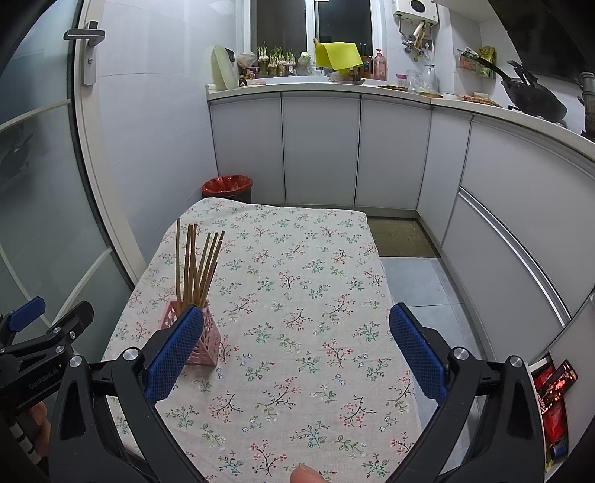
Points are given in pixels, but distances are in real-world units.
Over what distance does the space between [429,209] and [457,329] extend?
671 mm

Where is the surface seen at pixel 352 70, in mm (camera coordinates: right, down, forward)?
(366, -1144, 1171)

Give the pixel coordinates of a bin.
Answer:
(227, 188)

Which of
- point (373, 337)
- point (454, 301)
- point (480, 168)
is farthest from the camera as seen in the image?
point (454, 301)

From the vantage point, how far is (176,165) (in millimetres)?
837

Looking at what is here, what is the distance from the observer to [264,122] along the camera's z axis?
106.8 centimetres

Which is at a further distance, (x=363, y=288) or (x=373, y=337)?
(x=363, y=288)

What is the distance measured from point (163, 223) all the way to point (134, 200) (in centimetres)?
19.1

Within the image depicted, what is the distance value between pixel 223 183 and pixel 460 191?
116.2 cm

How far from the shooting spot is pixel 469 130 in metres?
0.633

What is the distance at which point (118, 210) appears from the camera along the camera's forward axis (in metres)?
0.425

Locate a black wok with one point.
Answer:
(533,97)

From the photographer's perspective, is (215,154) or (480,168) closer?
(480,168)

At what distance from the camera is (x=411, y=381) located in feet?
0.959

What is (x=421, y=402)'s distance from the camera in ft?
1.608

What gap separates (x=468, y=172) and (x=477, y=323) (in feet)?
1.927

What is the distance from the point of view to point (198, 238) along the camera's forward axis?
0.652 m

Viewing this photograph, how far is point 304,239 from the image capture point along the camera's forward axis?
0.639 metres

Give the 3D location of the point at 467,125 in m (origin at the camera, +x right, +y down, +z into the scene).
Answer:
(0.685, -0.476, 0.642)
